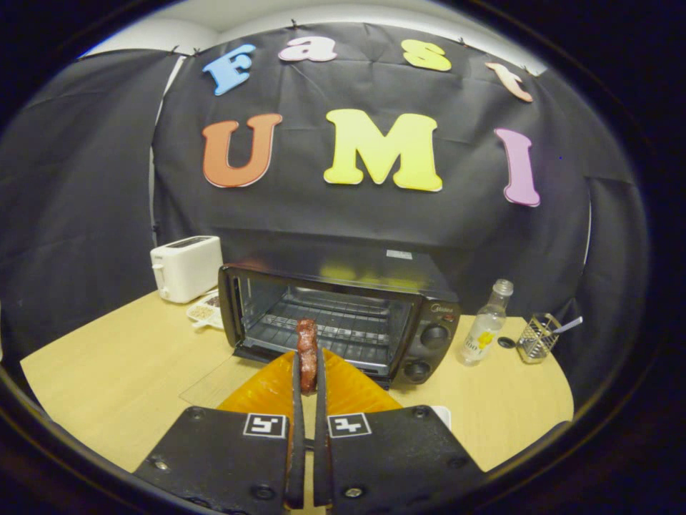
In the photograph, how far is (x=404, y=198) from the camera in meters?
0.634

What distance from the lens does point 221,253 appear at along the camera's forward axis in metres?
0.708

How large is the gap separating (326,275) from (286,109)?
66.7 cm

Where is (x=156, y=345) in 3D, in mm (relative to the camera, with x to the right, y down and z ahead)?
(-393, 220, 335)

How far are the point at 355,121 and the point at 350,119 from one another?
20 millimetres

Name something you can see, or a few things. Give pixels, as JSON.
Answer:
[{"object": "open oven", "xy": [338, 315]}, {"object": "sausage", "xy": [307, 355]}]

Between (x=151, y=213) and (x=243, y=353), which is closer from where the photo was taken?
(x=243, y=353)

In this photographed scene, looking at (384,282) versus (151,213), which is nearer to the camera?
(384,282)

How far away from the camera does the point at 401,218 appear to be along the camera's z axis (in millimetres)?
648

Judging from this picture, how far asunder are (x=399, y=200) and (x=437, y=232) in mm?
155

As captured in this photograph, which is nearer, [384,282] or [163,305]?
[384,282]

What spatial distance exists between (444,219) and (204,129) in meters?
0.874

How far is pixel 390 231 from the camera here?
0.658m

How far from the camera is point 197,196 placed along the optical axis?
65.2 cm

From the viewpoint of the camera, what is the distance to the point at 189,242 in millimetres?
624

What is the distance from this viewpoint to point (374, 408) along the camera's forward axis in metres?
0.074

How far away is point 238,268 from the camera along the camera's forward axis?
0.308 metres

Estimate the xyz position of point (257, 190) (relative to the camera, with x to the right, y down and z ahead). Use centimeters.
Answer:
(-26.2, -24.2, 65.7)
